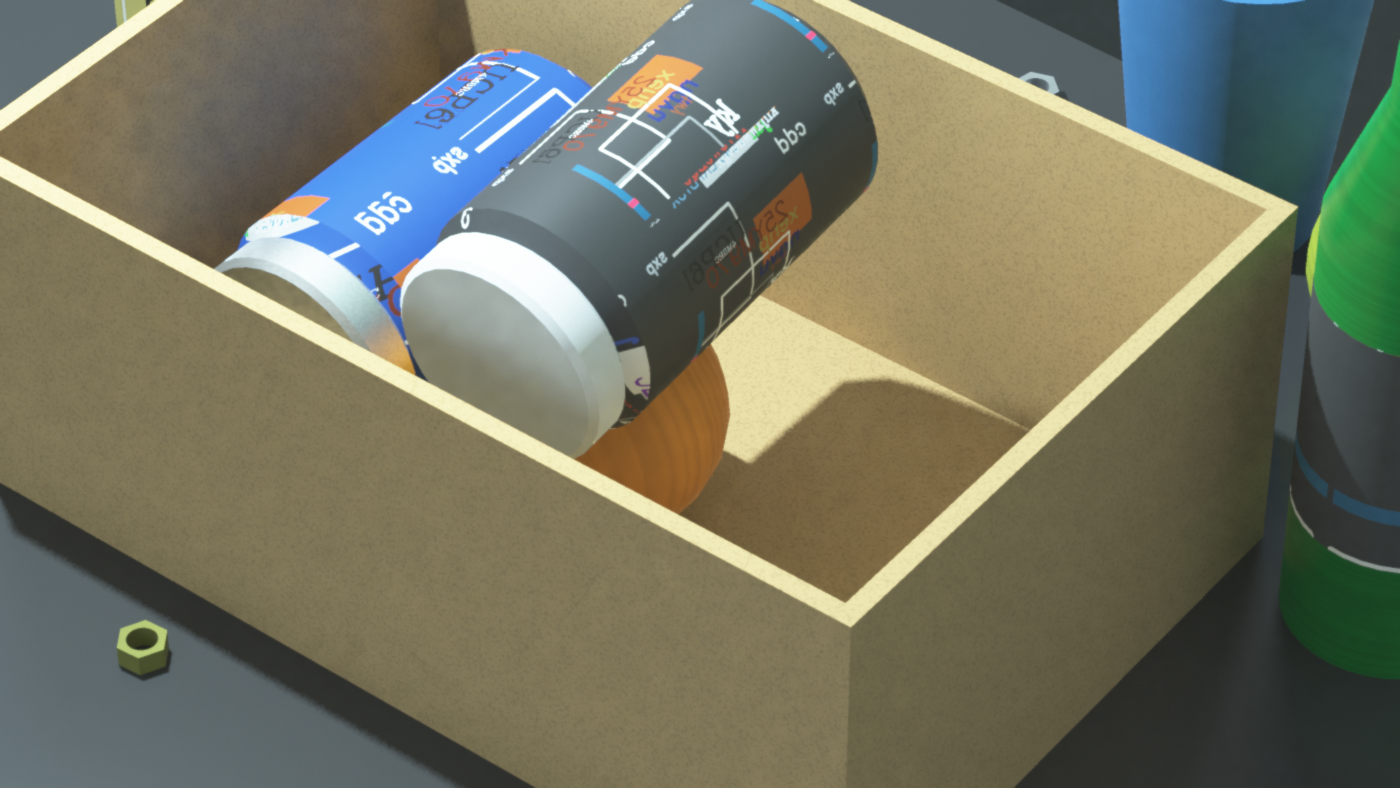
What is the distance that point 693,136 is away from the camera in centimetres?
127.5

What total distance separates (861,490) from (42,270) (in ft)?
0.788

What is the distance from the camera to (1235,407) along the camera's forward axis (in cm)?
131.4

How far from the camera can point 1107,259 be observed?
134.0 centimetres

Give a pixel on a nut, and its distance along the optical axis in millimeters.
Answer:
[141,638], 1337 millimeters

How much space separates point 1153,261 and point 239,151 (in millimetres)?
272

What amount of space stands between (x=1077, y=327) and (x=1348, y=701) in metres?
0.130

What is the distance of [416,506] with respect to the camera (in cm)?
126.2

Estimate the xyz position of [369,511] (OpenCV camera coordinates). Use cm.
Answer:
(-8.6, 3.1, 127.7)

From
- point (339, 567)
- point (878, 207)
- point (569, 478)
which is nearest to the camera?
point (569, 478)

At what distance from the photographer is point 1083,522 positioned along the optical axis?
1262 millimetres

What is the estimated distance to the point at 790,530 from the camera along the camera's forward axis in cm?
136.9

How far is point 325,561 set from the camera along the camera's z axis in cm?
130.3

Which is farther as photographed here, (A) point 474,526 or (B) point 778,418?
(B) point 778,418

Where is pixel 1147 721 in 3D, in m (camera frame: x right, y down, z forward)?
(0.121, 0.088, 1.317)

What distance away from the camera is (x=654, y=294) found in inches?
49.40

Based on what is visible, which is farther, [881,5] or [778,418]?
[881,5]

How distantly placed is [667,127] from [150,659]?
0.678ft
